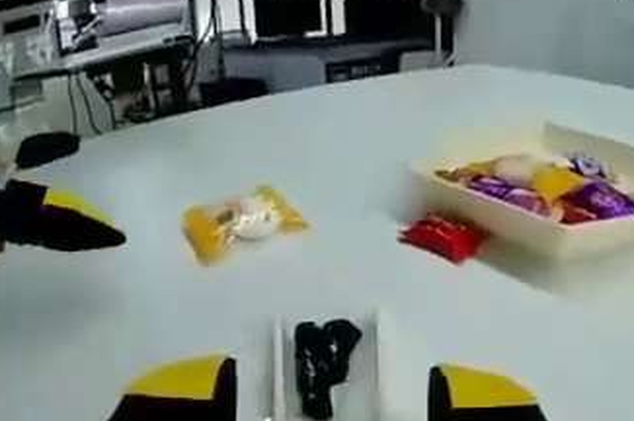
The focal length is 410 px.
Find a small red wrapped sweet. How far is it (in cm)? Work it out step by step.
Position in the image: (439, 234)
Edges: (414, 223), (478, 249)
Apparent size = √((478 - 414)² + (249 - 223)²) = 69 px
Real size ≈ 4.1 cm
Distance = focal length · real size / apparent size = 410 · 4.1 / 69 = 24.4 cm
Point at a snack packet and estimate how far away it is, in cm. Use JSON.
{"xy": [242, 221], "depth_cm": 25.0}
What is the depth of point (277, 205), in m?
0.269
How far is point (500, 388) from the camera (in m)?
0.083
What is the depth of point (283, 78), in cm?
249.7
